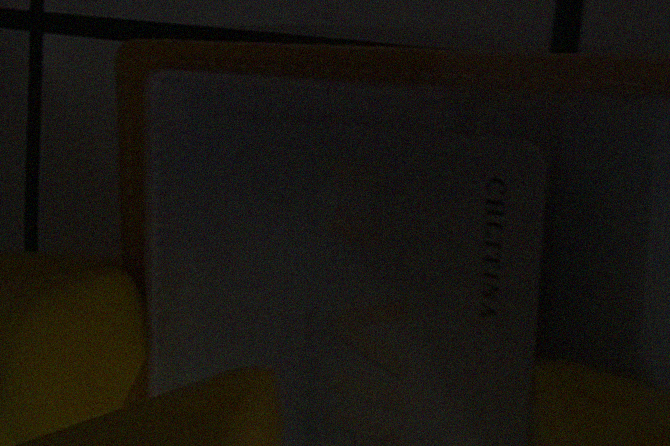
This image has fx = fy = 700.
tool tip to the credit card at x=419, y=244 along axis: 9 mm
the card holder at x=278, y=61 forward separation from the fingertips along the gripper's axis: 32 mm
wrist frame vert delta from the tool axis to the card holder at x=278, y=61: Up: 37 mm
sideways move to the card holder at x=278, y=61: Left: 18 mm
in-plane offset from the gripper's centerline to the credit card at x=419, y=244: Right: 3 mm, then up: 19 mm
